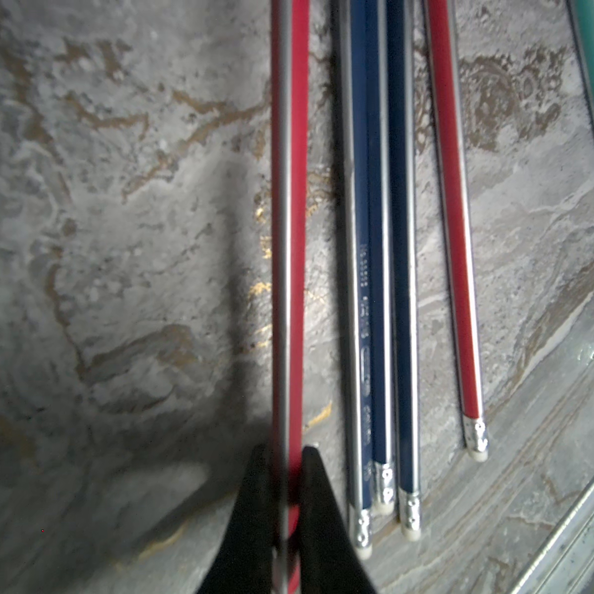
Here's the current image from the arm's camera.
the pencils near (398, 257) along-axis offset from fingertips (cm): 3
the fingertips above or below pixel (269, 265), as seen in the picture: below
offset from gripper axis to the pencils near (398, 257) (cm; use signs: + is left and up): -3, 5
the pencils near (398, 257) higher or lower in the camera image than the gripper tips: higher
